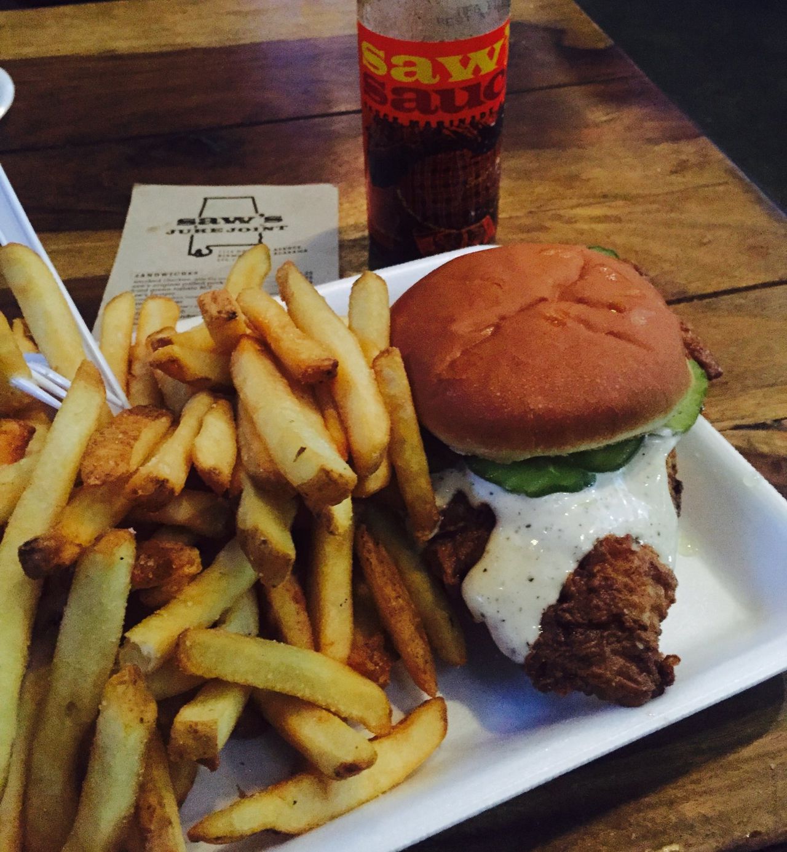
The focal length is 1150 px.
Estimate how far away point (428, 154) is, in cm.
50.0
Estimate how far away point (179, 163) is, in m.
0.675
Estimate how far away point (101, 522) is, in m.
0.339
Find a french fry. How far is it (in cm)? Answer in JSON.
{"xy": [329, 795], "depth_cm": 34.5}
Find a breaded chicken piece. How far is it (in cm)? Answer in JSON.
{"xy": [608, 627], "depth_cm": 37.4}
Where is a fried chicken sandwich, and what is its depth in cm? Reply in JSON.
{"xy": [558, 455], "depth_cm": 38.8}
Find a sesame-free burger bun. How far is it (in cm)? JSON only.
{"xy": [539, 350], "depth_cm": 38.4}
